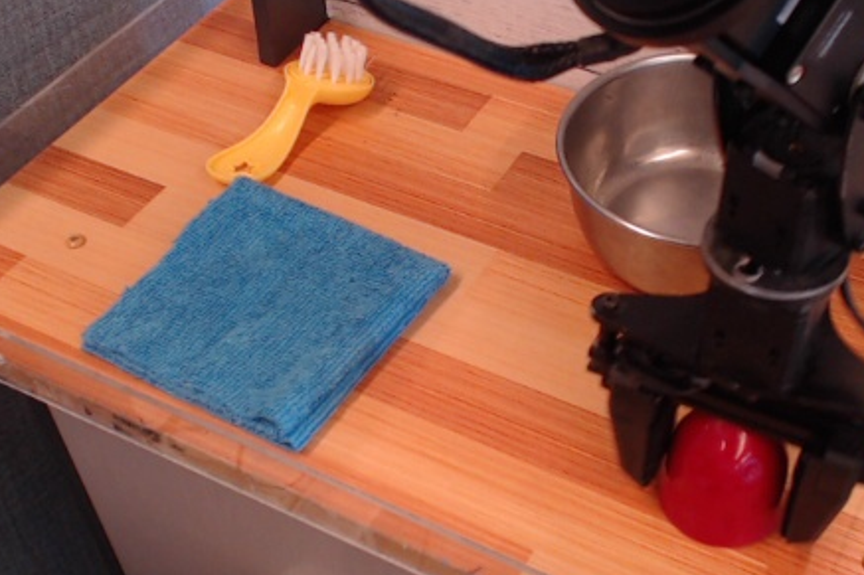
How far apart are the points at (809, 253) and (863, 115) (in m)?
0.051
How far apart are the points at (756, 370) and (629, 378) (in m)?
0.043
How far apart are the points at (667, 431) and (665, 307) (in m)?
0.059
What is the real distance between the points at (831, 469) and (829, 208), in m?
0.089
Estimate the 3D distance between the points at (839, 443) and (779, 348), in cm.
3.9
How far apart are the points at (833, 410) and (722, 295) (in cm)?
4.8
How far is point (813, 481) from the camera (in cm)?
35.9
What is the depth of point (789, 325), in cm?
33.0
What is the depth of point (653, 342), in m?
0.364
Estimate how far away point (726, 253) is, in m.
0.325
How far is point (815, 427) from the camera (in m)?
0.362
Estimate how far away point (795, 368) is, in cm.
34.4
